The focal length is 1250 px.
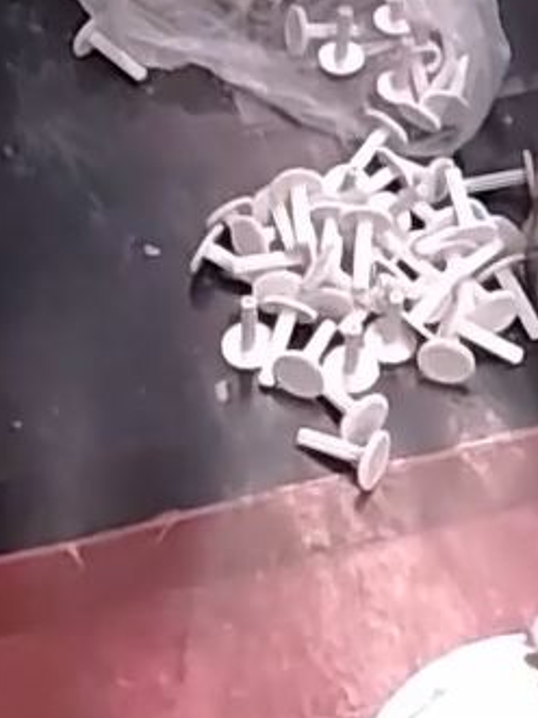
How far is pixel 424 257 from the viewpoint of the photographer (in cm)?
47.7

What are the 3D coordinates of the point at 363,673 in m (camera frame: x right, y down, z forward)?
(0.031, 0.101, 0.413)

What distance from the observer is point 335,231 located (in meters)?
0.478

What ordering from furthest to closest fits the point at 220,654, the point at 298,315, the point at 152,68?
the point at 152,68, the point at 298,315, the point at 220,654

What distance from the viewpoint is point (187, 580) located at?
43.0 cm

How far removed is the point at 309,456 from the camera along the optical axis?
45.1 cm

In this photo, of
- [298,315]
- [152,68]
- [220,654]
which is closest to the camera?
[220,654]

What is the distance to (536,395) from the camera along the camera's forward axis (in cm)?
46.4

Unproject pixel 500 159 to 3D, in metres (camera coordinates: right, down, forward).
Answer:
(0.096, -0.083, 0.512)

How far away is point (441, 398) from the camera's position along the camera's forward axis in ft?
1.537

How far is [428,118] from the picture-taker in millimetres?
516

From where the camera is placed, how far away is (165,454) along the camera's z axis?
0.455 metres

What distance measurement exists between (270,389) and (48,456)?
8.2cm

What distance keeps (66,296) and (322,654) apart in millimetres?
171

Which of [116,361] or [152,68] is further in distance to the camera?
[152,68]

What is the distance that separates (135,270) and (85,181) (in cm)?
5.2

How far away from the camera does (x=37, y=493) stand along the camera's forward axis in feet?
1.483

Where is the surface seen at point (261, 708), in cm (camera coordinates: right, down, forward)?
(-0.2, 11.0, 40.9)

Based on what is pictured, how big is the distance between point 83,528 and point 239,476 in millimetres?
56

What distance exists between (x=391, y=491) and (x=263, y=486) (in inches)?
1.78

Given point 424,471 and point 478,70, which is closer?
point 424,471

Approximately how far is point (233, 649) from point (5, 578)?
0.260 feet

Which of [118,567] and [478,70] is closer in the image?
[118,567]
